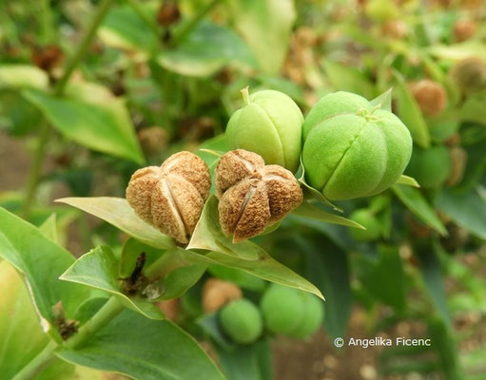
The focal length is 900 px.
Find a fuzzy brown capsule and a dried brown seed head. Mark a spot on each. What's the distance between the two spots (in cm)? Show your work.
Fuzzy brown capsule: pixel (171, 194), depth ≈ 13.6 cm
Dried brown seed head: pixel (255, 198), depth ≈ 13.1 cm
Gap across the image ≈ 1.3 cm
Depth gap = 13.6 − 13.1 = 0.5 cm
Straight-line distance = √(gap across the image² + depth gap²) = √(1.3² + 0.5²) = 1.4 cm
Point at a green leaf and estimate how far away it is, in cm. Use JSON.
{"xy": [90, 123], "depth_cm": 26.5}
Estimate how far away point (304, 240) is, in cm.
27.8
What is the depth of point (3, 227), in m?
0.152
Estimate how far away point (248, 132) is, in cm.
13.8
